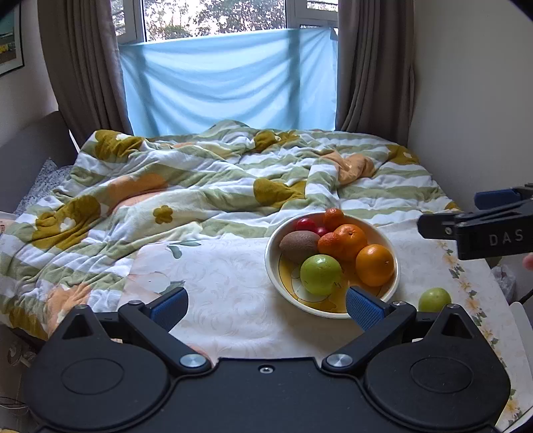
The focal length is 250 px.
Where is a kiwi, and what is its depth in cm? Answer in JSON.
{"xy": [298, 245], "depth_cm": 34.9}
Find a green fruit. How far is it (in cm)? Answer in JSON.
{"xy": [320, 272], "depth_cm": 30.0}
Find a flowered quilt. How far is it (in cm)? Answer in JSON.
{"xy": [234, 179], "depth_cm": 83.4}
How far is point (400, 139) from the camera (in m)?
1.27
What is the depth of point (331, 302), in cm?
31.8
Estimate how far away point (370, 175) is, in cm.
90.9
